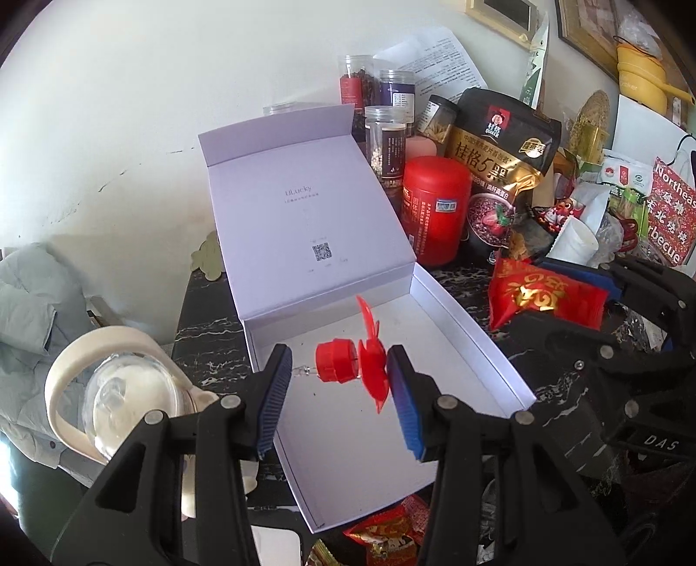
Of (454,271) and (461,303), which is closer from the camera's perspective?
(461,303)

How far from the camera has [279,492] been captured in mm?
190

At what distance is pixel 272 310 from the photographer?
0.285m

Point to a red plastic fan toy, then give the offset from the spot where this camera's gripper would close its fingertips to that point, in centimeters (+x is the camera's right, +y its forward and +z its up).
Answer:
[352, 361], offset (0.5, -3.5, 0.4)

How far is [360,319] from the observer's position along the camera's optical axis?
0.339 metres

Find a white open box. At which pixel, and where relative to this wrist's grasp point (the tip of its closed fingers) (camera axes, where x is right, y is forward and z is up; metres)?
[474,344], offset (0.148, 0.130, -0.036)

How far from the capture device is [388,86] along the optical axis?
34.0cm

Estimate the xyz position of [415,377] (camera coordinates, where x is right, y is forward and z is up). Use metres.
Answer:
(0.028, 0.092, -0.036)

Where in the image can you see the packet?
(544, 295)

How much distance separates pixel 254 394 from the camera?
0.263 feet

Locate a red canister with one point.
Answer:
[435, 208]

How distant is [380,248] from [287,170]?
0.166 metres

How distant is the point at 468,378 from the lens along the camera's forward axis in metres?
0.264

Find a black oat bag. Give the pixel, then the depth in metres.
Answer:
(500, 165), 0.313 metres

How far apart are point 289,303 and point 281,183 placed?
0.527ft

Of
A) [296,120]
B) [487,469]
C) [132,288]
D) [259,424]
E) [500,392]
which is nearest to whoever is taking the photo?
[259,424]

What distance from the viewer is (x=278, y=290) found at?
0.954 feet

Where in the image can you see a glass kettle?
(121, 392)

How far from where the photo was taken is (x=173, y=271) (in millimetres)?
571

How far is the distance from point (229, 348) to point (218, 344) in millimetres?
21

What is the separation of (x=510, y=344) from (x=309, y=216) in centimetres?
31.1

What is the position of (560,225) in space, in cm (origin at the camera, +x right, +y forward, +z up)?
(36.4, 32.3, 8.8)

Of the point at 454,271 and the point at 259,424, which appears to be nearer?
the point at 259,424
